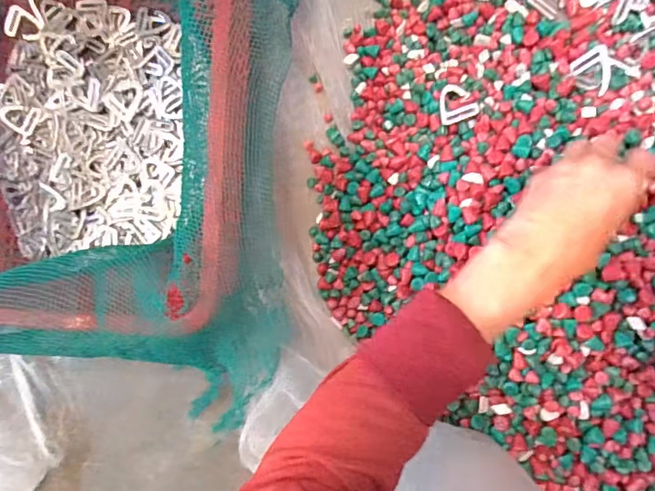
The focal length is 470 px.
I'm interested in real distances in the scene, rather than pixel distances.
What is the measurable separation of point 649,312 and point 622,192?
149 mm

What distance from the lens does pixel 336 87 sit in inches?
19.76

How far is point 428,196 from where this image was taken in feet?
1.51

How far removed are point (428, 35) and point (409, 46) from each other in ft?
0.07

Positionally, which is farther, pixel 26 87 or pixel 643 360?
pixel 26 87

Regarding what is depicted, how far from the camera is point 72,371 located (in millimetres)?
566

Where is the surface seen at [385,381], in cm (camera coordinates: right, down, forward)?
(3.5, 8.2, 28.4)

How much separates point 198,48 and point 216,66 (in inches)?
0.84

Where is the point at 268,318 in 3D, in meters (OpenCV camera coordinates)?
(-0.054, 0.067, 0.431)

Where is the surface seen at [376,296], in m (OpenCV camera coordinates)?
(0.050, 0.052, 0.485)

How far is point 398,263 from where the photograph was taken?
47.0cm

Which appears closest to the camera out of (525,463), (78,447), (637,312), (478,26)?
(637,312)

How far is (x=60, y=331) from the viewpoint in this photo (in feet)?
1.40

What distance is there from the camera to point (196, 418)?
1.704ft

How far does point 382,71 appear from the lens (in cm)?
49.9

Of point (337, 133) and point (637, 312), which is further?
point (337, 133)

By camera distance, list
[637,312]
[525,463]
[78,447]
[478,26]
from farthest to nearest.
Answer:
[78,447], [478,26], [525,463], [637,312]

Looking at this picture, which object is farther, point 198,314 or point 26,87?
point 26,87

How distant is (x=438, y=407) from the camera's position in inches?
11.45

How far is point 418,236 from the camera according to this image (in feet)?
1.52

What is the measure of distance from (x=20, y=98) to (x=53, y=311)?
0.960 feet

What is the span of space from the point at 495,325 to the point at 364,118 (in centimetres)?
28.6

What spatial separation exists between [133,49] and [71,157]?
0.14 m
